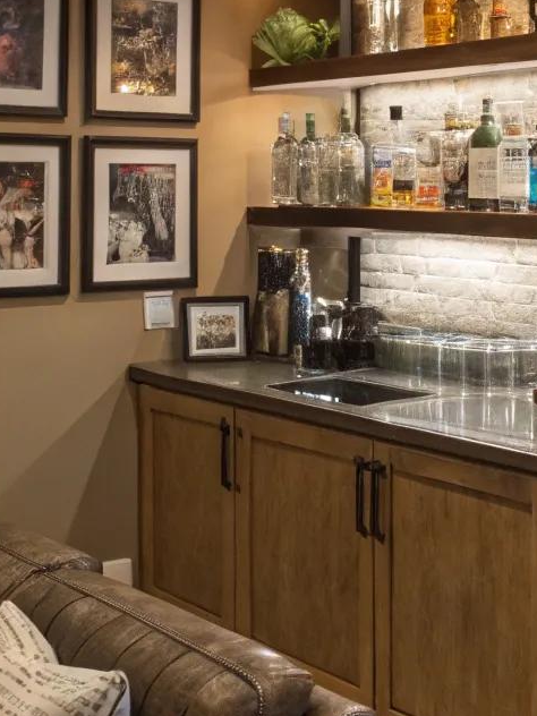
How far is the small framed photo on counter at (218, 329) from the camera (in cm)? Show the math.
Edges: (181, 329), (247, 329)
Physical span ~ 23.1 cm
Span in the image = 247 - 181 = 66 px
Focal length ~ 1330 px
Depth = focal length * physical span / span in the image = 1330 * 23.1 / 66 = 465.5 cm
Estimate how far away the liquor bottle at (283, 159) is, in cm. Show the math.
Edges: (284, 113), (283, 206)
Physical span ~ 32.3 cm
Span in the image = sqrt((284 - 283)**2 + (206 - 113)**2) = 93 px
Depth = focal length * physical span / span in the image = 1330 * 32.3 / 93 = 461.9 cm
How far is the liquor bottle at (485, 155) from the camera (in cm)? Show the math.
Edges: (485, 99), (482, 210)
Physical span ~ 32.6 cm
Span in the image = sqrt((485 - 482)**2 + (210 - 99)**2) = 111 px
Depth = focal length * physical span / span in the image = 1330 * 32.6 / 111 = 390.6 cm
